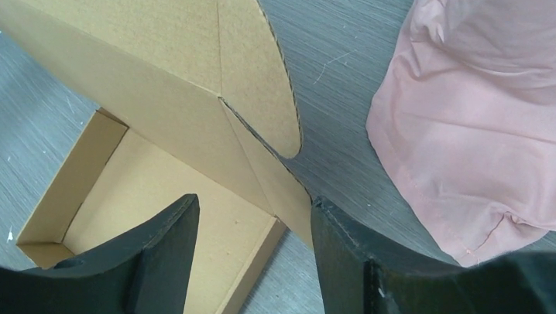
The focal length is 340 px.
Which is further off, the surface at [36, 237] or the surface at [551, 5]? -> The farther one is the surface at [36, 237].
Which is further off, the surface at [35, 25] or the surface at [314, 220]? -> The farther one is the surface at [35, 25].
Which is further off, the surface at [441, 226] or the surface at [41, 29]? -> The farther one is the surface at [441, 226].
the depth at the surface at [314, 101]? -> The depth is 15.6 in.
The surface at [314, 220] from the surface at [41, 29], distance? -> Just about 9.0 in.
